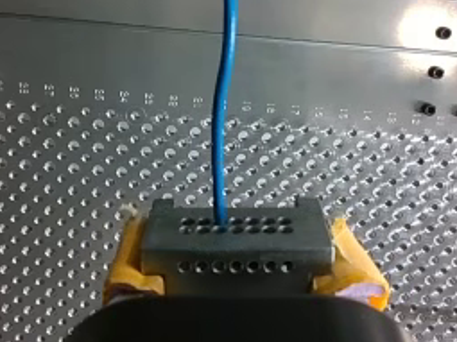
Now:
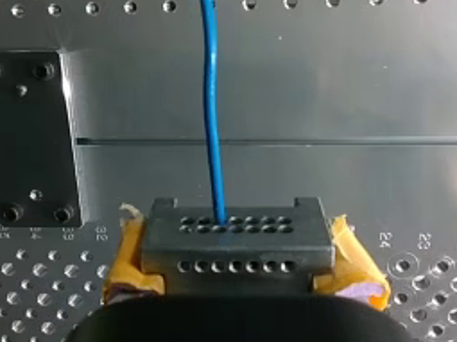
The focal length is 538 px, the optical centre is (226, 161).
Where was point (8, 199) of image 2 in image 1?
out of view
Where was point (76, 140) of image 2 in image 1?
out of view
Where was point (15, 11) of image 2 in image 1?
out of view
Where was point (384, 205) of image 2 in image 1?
[123, 70]
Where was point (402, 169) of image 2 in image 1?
[133, 46]
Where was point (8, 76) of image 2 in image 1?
out of view
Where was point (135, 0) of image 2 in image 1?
out of view
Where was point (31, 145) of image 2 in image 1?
out of view
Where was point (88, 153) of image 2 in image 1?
out of view
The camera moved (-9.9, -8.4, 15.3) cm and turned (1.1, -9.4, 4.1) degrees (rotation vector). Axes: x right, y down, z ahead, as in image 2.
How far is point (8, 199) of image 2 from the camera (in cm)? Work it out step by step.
Match in image 1: out of view, so can't triangulate
Depth ≈ 31.0 cm
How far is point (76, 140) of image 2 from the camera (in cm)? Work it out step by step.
Match in image 1: out of view, so can't triangulate
Depth ≈ 29.8 cm
